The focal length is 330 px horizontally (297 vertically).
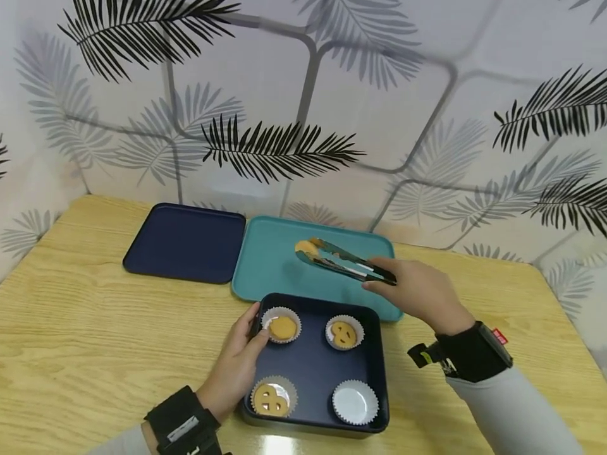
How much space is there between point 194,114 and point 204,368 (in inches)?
16.32

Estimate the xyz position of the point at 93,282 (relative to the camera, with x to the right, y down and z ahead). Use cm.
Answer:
(-33.5, 9.8, 51.5)

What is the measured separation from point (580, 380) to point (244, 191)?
690 millimetres

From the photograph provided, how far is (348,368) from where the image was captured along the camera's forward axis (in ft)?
1.603

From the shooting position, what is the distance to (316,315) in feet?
1.679

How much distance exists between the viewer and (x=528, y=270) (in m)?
0.732

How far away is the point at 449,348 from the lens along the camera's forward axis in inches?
15.06

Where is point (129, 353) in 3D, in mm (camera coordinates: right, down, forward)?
(-242, 193, 448)

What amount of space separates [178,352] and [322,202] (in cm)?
37.8

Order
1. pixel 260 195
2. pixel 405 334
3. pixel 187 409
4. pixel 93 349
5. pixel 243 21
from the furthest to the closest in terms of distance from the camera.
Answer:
pixel 260 195 > pixel 405 334 > pixel 93 349 > pixel 243 21 > pixel 187 409

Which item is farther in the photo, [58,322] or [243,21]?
[58,322]

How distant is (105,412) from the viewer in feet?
1.300

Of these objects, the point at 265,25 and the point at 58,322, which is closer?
the point at 265,25

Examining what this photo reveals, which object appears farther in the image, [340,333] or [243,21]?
[340,333]

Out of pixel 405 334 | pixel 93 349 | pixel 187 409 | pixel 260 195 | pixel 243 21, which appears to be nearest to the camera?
pixel 187 409

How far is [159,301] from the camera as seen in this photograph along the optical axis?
0.515 metres

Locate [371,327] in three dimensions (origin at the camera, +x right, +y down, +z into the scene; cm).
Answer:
(10.4, 17.1, 50.4)

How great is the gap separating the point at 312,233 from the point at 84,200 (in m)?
0.462

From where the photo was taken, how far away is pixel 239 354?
399 millimetres

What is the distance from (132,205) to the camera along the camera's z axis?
648 mm

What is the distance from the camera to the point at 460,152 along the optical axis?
525 millimetres

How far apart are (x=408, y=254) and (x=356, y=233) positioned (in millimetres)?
123

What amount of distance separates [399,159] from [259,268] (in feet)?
1.049
